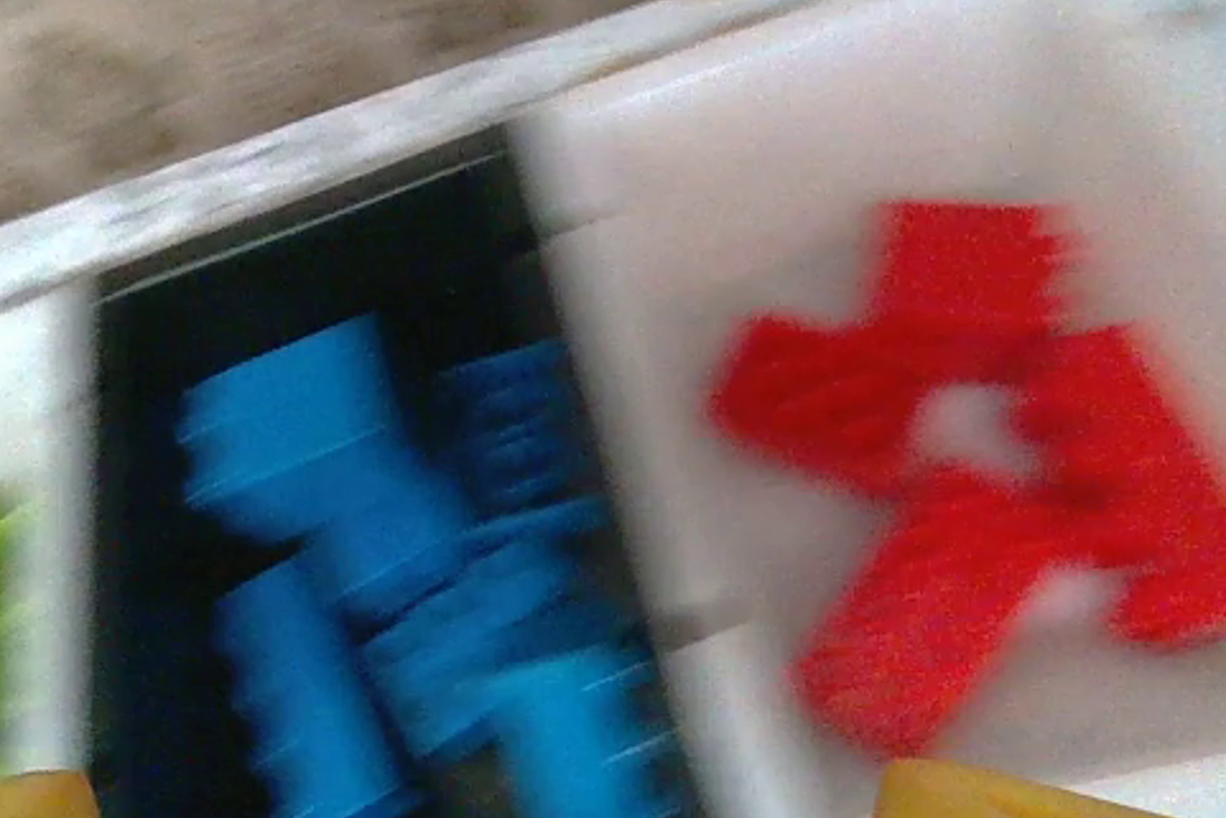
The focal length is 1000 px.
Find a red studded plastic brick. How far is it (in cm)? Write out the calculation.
Pixel: (819, 398)
Endpoints: (727, 359), (911, 426)
Span in the image = sqrt((911 - 727)**2 + (426 - 359)**2) = 196 px
Real span ~ 4.4 cm
Depth = focal length * real span / span in the image = 1000 * 4.4 / 196 = 22.4 cm
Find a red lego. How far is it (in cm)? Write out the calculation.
Pixel: (1161, 513)
Endpoints: (1065, 337), (1212, 631)
Span in the image = sqrt((1212 - 1065)**2 + (631 - 337)**2) = 329 px
Real span ~ 6.5 cm
Depth = focal length * real span / span in the image = 1000 * 6.5 / 329 = 19.8 cm
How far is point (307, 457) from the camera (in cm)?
22.1
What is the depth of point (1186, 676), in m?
0.206
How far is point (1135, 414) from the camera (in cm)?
20.2
